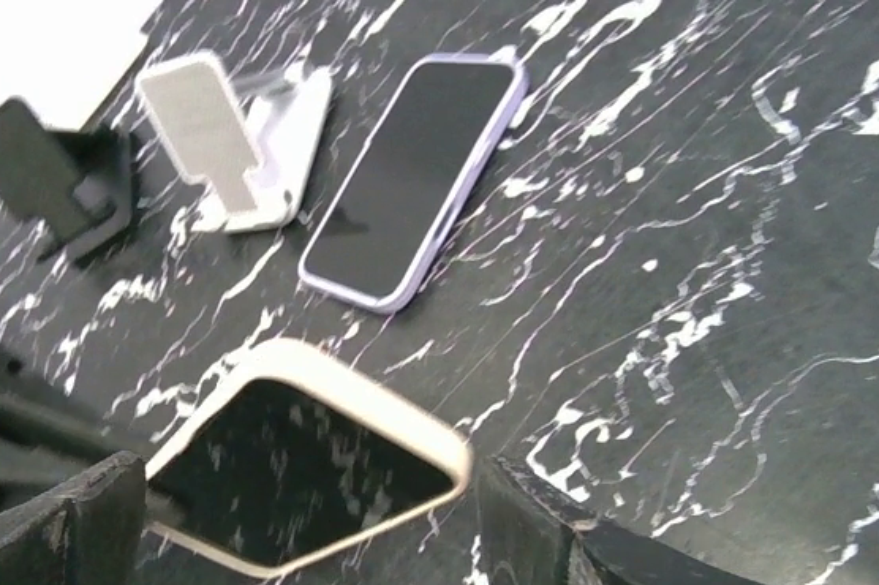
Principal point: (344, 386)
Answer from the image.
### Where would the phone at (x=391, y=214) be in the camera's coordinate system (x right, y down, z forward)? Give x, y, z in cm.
[2.5, -9.1, 36.2]

